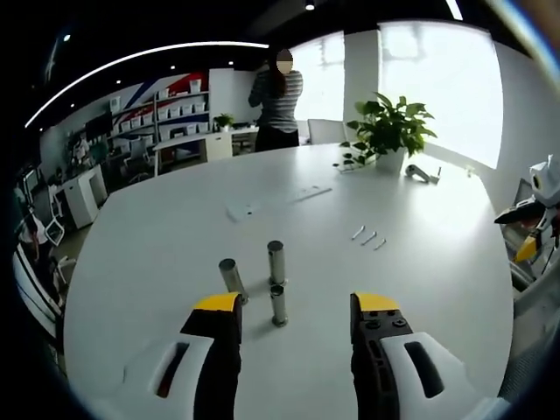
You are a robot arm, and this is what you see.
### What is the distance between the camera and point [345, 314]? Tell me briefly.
Maybe 0.19 metres.

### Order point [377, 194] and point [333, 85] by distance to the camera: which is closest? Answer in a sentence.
Point [377, 194] sits closer.

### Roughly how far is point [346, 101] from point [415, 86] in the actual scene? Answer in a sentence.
They're about 1.15 metres apart.

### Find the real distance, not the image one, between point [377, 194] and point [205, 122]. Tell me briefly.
approx 5.10 metres

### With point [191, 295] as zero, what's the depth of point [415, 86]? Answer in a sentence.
Point [415, 86] is 1.33 metres farther back.

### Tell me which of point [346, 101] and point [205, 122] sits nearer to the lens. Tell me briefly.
point [346, 101]

